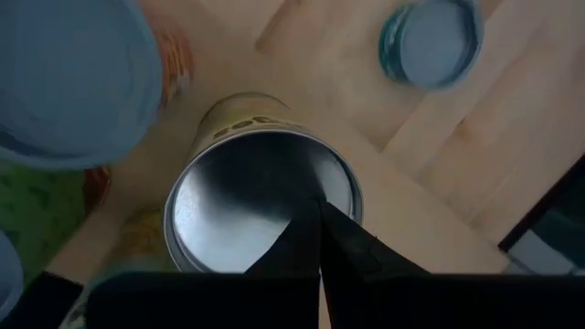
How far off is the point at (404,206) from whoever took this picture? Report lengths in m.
0.238m.
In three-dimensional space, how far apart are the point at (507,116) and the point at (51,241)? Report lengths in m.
0.353m.
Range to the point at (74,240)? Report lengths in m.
0.197m.
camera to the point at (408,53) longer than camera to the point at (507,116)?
No.
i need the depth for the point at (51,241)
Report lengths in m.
0.127m.
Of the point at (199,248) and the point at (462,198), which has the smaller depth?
The point at (199,248).
